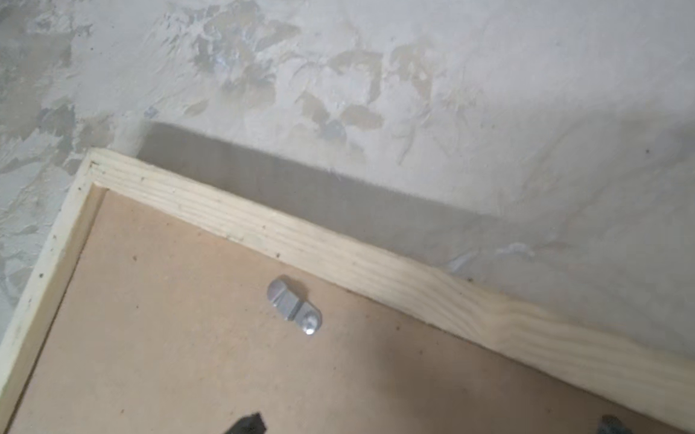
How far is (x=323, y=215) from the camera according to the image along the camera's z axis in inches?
6.21

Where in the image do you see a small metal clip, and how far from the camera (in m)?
(293,306), 0.152 m

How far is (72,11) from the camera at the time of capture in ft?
0.94

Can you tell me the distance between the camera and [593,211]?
0.11 metres

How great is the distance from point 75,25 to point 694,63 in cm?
32.5

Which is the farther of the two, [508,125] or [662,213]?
[508,125]

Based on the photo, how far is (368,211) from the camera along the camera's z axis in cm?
14.9

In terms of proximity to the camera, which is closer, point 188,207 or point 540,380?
point 540,380

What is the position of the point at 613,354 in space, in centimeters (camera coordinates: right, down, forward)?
(7.3, 3.5, 9.9)

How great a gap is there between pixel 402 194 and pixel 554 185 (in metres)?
0.05

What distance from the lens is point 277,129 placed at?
0.18m

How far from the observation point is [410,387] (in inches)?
4.98

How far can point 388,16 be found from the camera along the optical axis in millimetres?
166

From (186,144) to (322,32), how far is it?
0.08 meters

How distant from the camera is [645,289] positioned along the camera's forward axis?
0.10 metres

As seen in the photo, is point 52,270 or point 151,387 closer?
point 151,387

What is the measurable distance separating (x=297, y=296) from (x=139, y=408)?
0.258 ft

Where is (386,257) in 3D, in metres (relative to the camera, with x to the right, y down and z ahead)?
(0.014, 0.013, 0.139)
